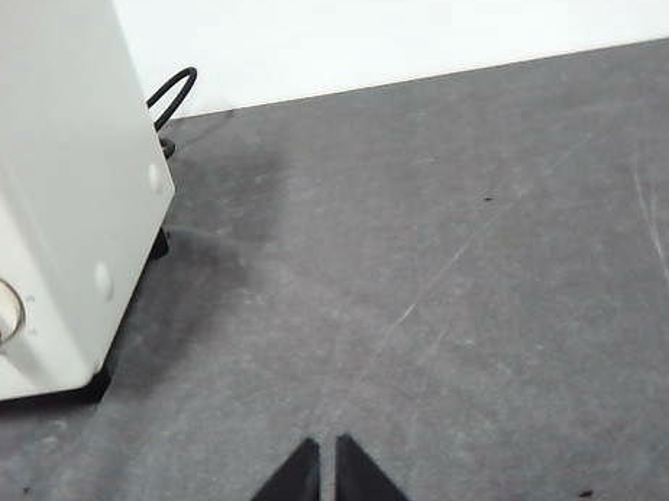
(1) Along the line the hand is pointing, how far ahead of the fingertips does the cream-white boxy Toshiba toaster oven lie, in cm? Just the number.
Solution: 14.7
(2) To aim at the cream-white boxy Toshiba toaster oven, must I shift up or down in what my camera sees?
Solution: up
